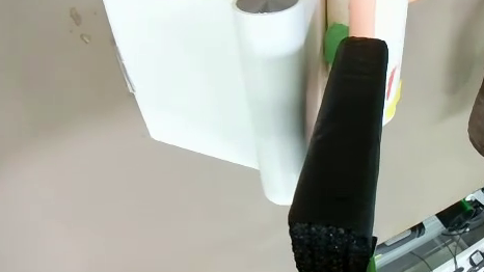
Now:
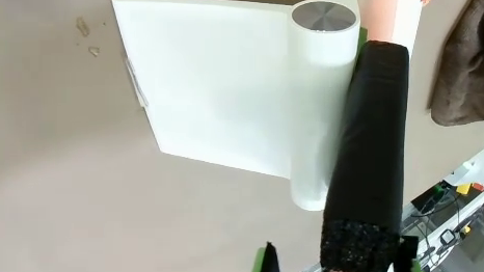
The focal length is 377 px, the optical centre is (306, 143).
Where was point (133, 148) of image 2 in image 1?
[126, 133]
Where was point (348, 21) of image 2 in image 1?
[290, 6]
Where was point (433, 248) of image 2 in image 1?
[461, 269]
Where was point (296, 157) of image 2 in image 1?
[259, 146]
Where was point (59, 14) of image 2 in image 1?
[55, 4]
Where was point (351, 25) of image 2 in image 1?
[289, 8]
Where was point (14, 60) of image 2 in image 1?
[16, 44]
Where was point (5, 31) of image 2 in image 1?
[9, 18]
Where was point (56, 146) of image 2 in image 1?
[54, 125]
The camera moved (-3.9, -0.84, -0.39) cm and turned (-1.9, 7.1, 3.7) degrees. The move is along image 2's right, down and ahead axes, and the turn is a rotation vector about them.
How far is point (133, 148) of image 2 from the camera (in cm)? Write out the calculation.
In image 1: (126, 133)
Lens distortion: too large to triangulate
Estimated depth ≈ 21.2 cm
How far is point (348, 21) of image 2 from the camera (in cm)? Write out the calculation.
In image 1: (290, 6)
Lens distortion: too large to triangulate
Estimated depth ≈ 12.6 cm
